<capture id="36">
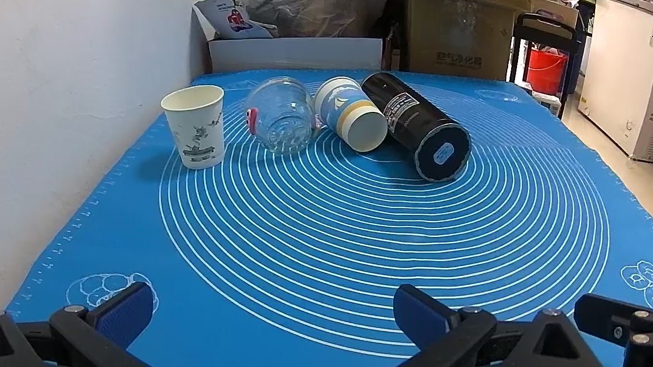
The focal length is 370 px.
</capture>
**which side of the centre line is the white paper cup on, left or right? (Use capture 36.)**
left

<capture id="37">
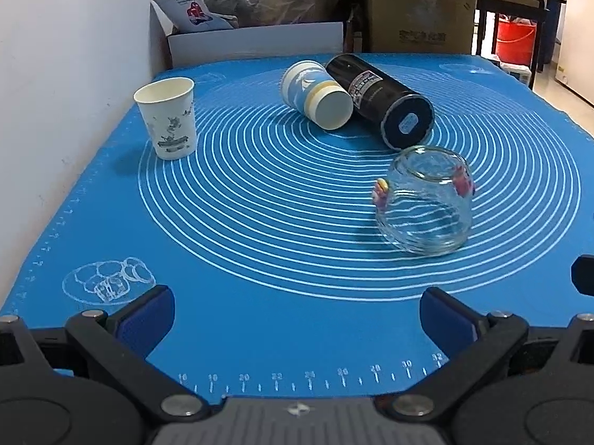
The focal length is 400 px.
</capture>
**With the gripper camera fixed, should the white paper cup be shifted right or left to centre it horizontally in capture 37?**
right

